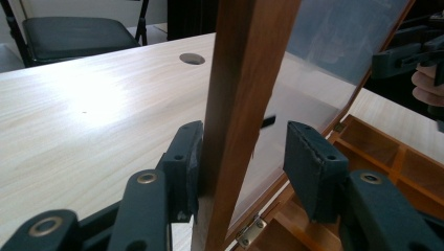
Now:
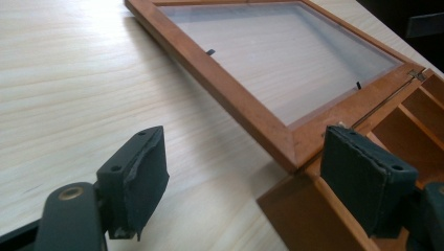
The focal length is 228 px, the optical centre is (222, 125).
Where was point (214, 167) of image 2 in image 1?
out of view
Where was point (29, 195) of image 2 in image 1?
out of view
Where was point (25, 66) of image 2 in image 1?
out of view
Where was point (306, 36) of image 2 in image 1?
hidden
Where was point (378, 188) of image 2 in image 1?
on the gripper
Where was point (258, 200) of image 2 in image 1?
out of view
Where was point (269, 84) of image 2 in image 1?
hidden
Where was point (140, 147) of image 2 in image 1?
on the gripper
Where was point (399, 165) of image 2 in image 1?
on the gripper
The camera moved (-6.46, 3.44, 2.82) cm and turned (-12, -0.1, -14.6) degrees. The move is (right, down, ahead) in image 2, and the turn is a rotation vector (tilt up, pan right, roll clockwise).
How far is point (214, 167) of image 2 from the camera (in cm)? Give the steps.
Match in image 1: out of view, so can't triangulate
Depth ≈ 15.0 cm
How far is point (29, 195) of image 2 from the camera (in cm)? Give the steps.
Match in image 1: out of view, so can't triangulate
Depth ≈ 10.7 cm
